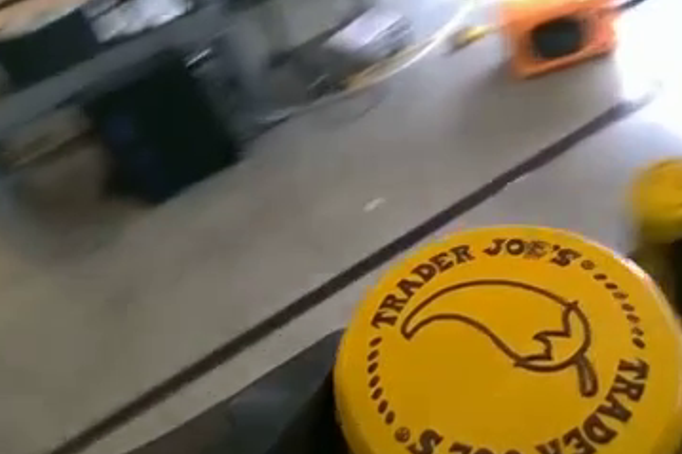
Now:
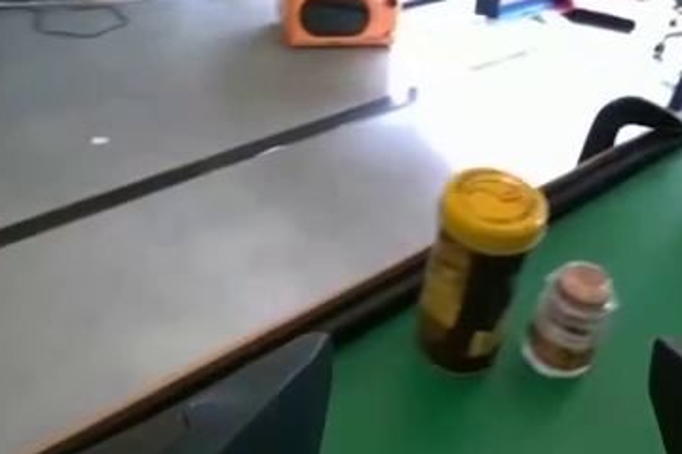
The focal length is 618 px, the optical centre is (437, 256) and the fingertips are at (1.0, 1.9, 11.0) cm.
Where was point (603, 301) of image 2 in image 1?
out of view
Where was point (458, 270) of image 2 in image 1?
[662, 262]
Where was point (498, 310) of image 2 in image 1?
out of view
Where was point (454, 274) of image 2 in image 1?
[662, 266]
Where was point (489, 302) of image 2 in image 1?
out of view
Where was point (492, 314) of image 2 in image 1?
out of view
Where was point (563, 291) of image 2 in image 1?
out of view
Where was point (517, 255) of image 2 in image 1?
out of view
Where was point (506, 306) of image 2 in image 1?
out of view
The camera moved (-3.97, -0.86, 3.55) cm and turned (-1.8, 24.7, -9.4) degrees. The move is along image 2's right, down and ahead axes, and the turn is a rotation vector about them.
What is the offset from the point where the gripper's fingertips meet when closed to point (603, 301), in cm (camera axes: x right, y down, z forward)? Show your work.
Same point in image 1: out of view, so can't triangulate
Depth by eye ≈ 31.7 cm
Right of the camera = (x - centre x) × depth / focal length = (603 - 437) × 31.7 / 618 = 8.5 cm
Down from the camera = (y - centre y) × depth / focal length = (301 - 256) × 31.7 / 618 = 2.3 cm
From the fingertips = (right, down, depth) - fingertips = (8.5, 2.3, 31.7) - (1.0, 1.9, 11.0) = (7.5, 0.4, 20.7) cm
Is that point where the fingertips would close? no
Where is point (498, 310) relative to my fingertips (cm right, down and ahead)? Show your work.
Same point in image 1: out of view, so can't triangulate
Depth by eye ≈ 30.6 cm
Right of the camera = (x - centre x) × depth / focal length = (498 - 437) × 30.6 / 618 = 3.0 cm
Down from the camera = (y - centre y) × depth / focal length = (310 - 256) × 30.6 / 618 = 2.7 cm
From the fingertips = (right, down, depth) - fingertips = (3.0, 2.7, 30.6) - (1.0, 1.9, 11.0) = (2.0, 0.8, 19.6) cm
Is that point where the fingertips would close? no
